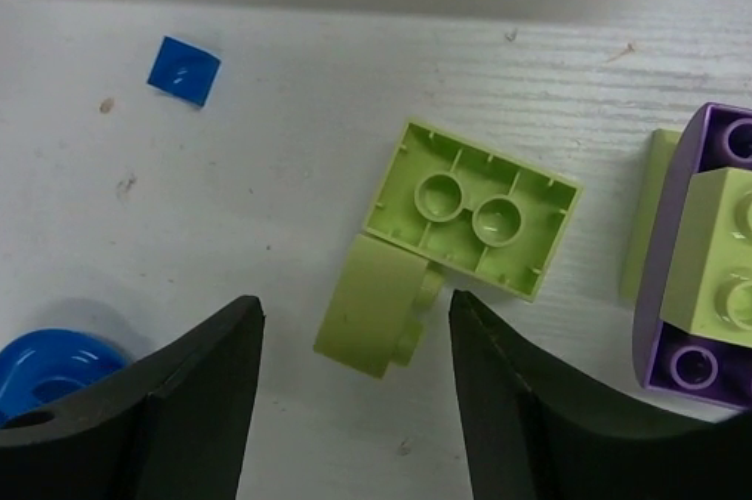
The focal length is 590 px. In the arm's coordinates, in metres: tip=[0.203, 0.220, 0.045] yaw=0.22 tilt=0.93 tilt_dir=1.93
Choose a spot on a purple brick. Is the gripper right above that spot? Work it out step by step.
Purple brick: at (723, 136)
Going straight down, the gripper lands at: (355, 306)
Error right in the picture ≈ 0.082 m
Error up in the picture ≈ 0.036 m
Picture right, in the arm's axes = (cos(yaw), sin(yaw)) = (cos(0.22), sin(0.22)) = (0.976, 0.218)
Picture up, in the arm's axes = (-sin(yaw), cos(yaw)) = (-0.218, 0.976)
Move = error right × picture right + error up × picture up = 0.082 × (0.976, 0.218) + 0.036 × (-0.218, 0.976) = (0.072, 0.053) m
Target = tip + move = (0.203, 0.220) + (0.072, 0.053) = (0.275, 0.273) m
Length of the move = √(0.072² + 0.053²) = 0.089 m
Lined up (within 0.02 m)? 0.089 ≥ 0.02, so no
